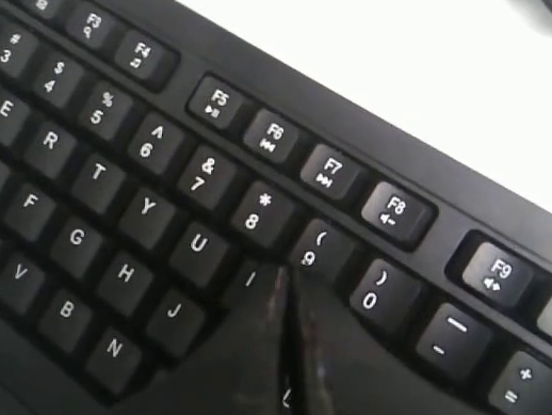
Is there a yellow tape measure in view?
No.
What is the depth value of the spot at pixel column 354, row 396? A rough figure will do. Say it as you would aloud.
Sixty-six millimetres.
Where in the image can you see the keyboard?
column 294, row 108
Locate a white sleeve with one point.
No white sleeve in this image.
